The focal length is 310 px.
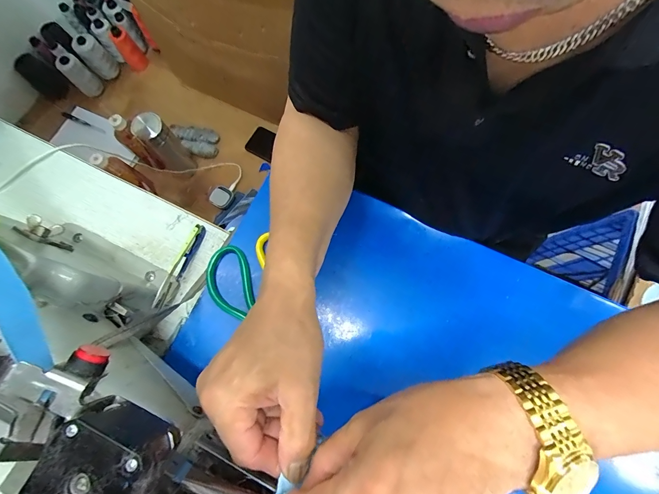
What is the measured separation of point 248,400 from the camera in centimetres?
19.1

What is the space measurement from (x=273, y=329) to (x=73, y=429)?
0.344 feet

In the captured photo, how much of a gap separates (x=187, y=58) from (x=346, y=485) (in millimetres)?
948

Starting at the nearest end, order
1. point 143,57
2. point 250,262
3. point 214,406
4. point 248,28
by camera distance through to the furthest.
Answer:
point 214,406 < point 250,262 < point 248,28 < point 143,57

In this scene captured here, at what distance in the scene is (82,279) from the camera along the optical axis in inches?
10.75

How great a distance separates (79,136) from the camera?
2.875 feet

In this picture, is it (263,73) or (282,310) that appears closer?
(282,310)

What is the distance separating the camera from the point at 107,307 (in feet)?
0.989

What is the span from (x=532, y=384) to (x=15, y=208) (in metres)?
0.677

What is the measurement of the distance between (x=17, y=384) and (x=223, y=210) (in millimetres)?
749

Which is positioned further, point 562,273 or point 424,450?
point 562,273

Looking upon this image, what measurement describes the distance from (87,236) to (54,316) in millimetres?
201

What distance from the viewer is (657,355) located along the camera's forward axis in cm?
18.6

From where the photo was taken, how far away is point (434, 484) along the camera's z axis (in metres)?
0.142

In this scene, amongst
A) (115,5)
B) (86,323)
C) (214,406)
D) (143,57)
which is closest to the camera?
(214,406)

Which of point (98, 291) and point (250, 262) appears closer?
point (98, 291)

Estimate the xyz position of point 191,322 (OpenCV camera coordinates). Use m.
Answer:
(-0.165, 0.090, 0.375)

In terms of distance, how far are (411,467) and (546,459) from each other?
0.230 ft

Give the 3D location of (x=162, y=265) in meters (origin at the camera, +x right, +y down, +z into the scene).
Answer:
(-0.224, 0.025, 0.418)

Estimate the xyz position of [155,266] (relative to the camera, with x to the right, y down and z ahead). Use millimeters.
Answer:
(-232, 26, 415)

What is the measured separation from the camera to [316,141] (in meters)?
0.309

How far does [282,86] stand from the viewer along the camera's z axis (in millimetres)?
888

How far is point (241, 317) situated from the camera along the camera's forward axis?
0.377 meters
